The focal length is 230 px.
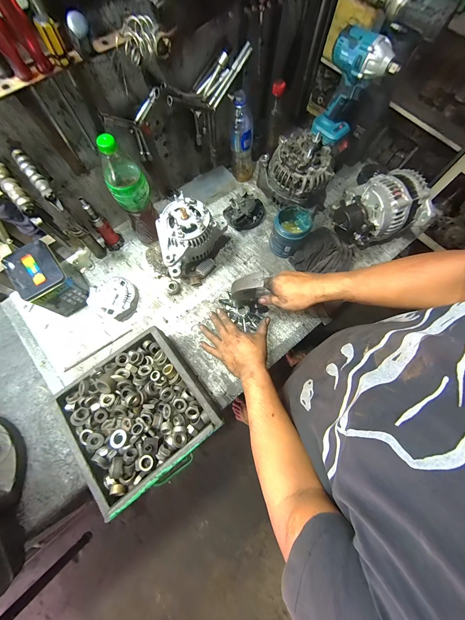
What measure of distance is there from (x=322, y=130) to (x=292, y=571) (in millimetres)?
886

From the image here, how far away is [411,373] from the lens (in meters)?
0.242

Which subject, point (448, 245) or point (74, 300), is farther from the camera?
point (448, 245)

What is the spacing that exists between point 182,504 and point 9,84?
4.974 ft

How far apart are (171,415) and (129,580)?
4.761 feet

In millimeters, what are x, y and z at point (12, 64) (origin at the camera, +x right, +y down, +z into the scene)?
(-299, -332, 324)

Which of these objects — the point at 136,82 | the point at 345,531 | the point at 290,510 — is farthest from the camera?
the point at 136,82

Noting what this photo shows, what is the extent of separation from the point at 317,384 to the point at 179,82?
67.0 centimetres

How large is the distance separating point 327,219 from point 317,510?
2.273 feet

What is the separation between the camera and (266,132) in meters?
0.692

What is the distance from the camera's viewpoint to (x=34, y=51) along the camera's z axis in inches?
12.78

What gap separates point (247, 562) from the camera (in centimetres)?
105.2

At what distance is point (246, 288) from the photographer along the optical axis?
0.464 m

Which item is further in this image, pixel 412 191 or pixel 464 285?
pixel 412 191

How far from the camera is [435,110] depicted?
3.955ft

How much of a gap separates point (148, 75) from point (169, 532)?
6.089 feet

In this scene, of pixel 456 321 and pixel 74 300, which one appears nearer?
pixel 456 321

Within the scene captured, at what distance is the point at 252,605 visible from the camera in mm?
1016

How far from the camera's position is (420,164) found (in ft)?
4.344

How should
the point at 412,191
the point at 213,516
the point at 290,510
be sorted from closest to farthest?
1. the point at 290,510
2. the point at 412,191
3. the point at 213,516

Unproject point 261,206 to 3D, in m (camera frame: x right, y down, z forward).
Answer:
(0.087, -0.304, 0.693)

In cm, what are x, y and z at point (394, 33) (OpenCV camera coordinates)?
(34.8, -59.1, 52.0)

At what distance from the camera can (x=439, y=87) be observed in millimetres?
1214
